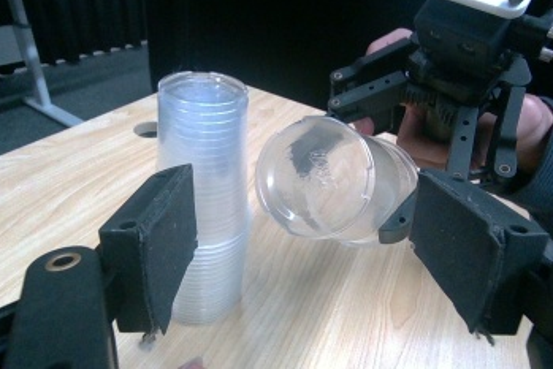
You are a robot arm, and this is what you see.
Operator: The cup near column 336, row 176 — how wide is it in reality? Answer in a sentence.
Robot: That'd be about 1.7 inches.
